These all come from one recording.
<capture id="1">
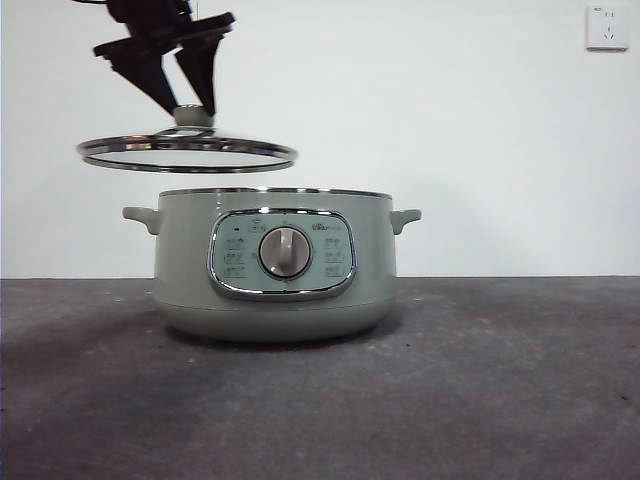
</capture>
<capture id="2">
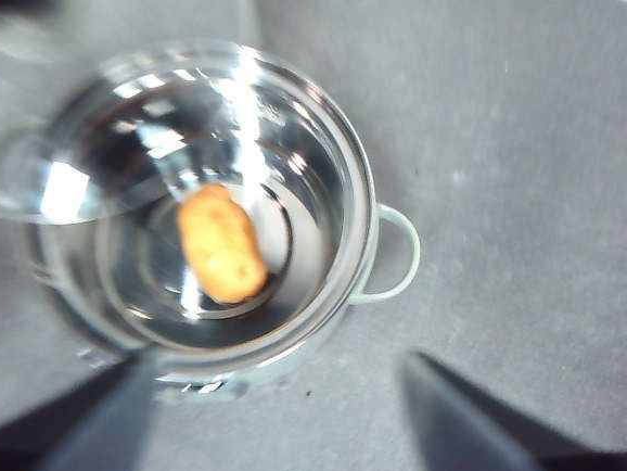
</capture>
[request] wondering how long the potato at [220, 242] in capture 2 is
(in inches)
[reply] ~3.6 inches
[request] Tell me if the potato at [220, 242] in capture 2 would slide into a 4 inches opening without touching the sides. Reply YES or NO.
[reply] YES
